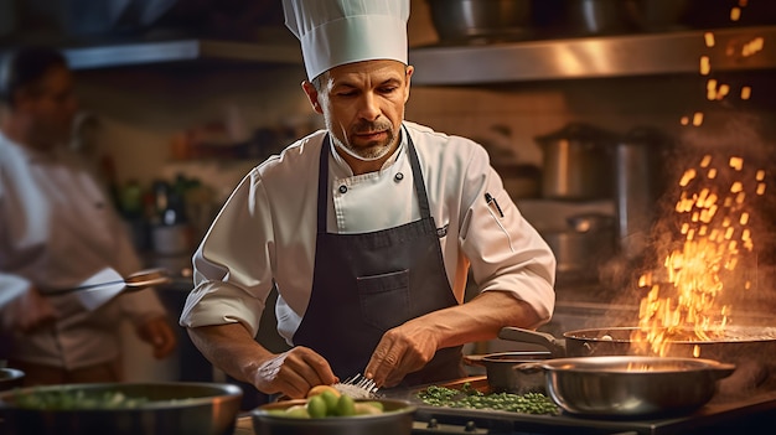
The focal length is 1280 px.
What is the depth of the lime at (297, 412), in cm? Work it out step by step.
Endpoints: (285, 411), (308, 411)
True size ~ 3.4 cm
Size in pixels = 308 - 285 = 23 px
Distance from the camera = focal length * true size / size in pixels = 1280 * 3.4 / 23 = 189.2 cm
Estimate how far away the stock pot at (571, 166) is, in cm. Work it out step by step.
Endpoints: (535, 140), (616, 140)
True size ~ 28.8 cm
Size in pixels = 616 - 535 = 81 px
Distance from the camera = focal length * true size / size in pixels = 1280 * 28.8 / 81 = 455.1 cm
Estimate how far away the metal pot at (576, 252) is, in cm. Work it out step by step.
Endpoints: (543, 236), (617, 236)
True size ~ 25.0 cm
Size in pixels = 617 - 543 = 74 px
Distance from the camera = focal length * true size / size in pixels = 1280 * 25.0 / 74 = 432.4 cm
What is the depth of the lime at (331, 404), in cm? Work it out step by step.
Endpoints: (329, 391), (329, 414)
True size ~ 3.4 cm
Size in pixels = 414 - 391 = 23 px
Distance from the camera = focal length * true size / size in pixels = 1280 * 3.4 / 23 = 189.2 cm
